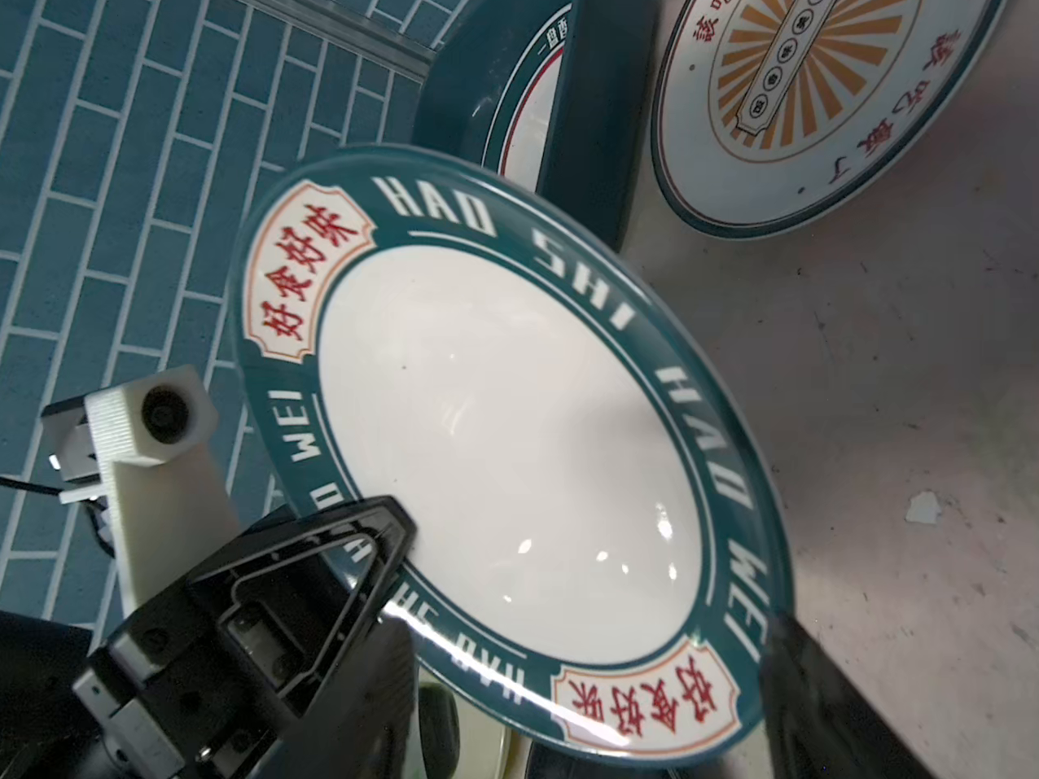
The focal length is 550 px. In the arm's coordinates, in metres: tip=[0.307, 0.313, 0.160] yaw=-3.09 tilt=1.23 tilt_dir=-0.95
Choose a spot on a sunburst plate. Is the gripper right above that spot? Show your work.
Sunburst plate: pixel (832, 19)
Where the gripper would land: (974, 625)
Gap right in the picture: about 0.016 m, after correcting for the viewing angle (in raw pixels, the point is left of the landing spot)
Gap up in the picture: about 0.230 m
Picture right, in the arm's axes = (cos(yaw), sin(yaw)) = (cos(-3.09), sin(-3.09)) = (-0.999, -0.052)
Picture up, in the arm's axes = (-sin(yaw), cos(yaw)) = (0.052, -0.999)
Move = gap right * picture right + gap up * picture up = 0.016 * (-0.999, -0.052) + 0.230 * (0.052, -0.999) = (-0.004, -0.231) m
Target = tip + move = (0.307, 0.313) + (-0.004, -0.231) = (0.303, 0.082) m
Length of the move = sqrt((-0.004)^2 + (-0.231)^2) = 0.231 m
Lined up (within 0.02 m)? 0.231 >= 0.02, so no
